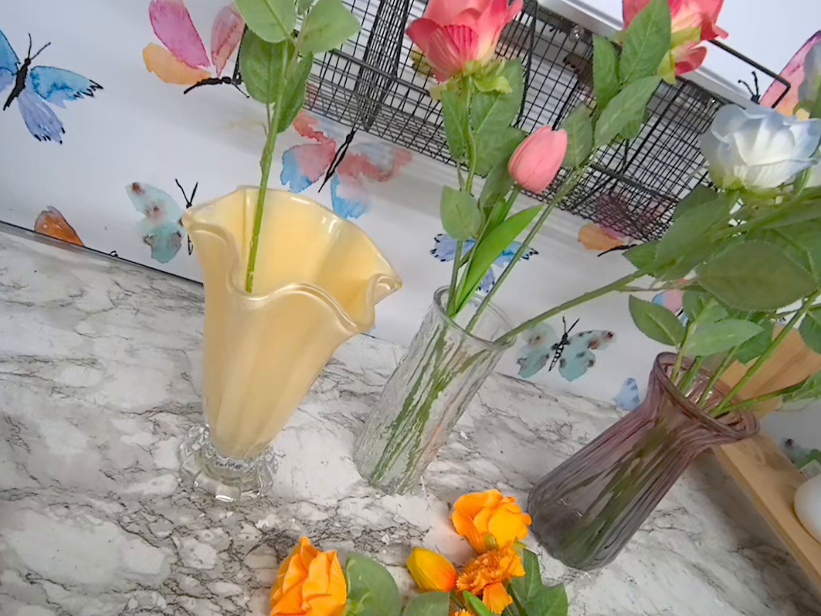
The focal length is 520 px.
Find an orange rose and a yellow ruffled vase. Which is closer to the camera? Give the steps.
Orange rose: pixel (310, 591), depth ≈ 37.9 cm
Yellow ruffled vase: pixel (275, 331), depth ≈ 32.4 cm
Depths: 32.4 < 37.9
Closer: yellow ruffled vase
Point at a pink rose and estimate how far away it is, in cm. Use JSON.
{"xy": [470, 11], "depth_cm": 36.7}
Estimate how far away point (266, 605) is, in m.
0.405
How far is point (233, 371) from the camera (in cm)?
35.8
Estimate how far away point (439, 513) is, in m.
0.531
